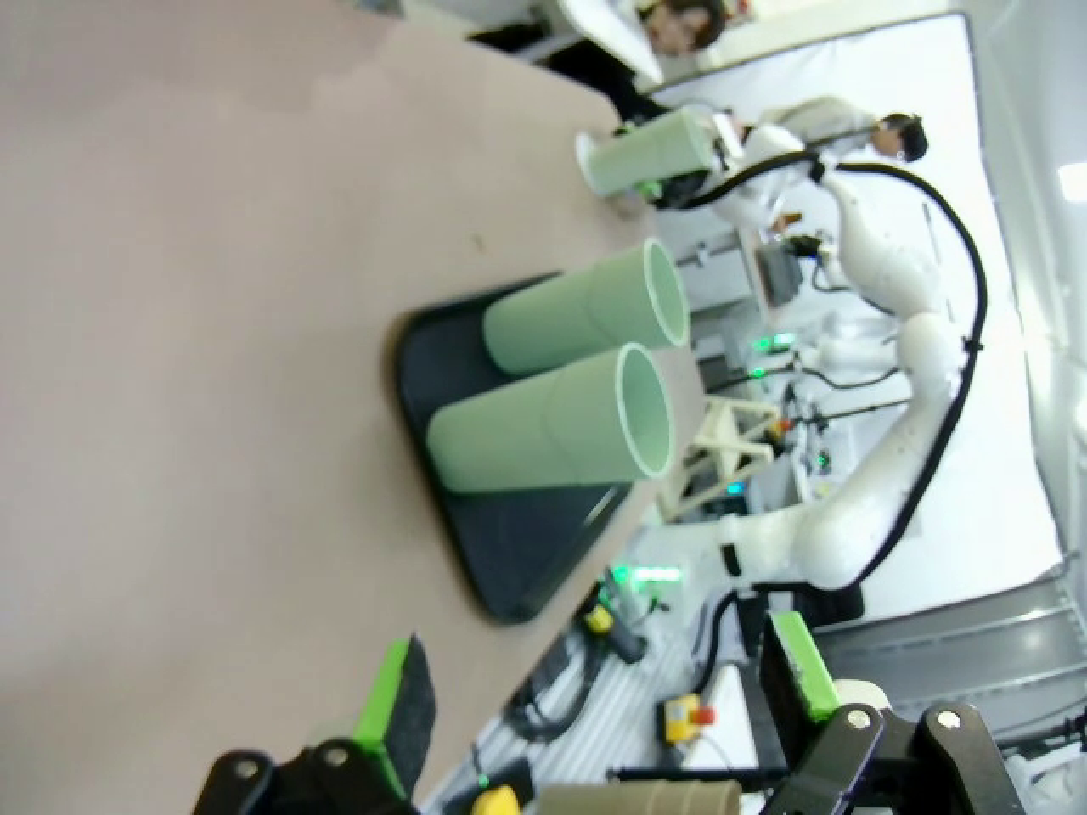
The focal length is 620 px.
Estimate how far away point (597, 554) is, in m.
0.63
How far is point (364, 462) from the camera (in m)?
0.39
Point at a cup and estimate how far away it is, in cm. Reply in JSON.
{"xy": [583, 423], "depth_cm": 36.9}
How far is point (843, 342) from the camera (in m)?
2.28
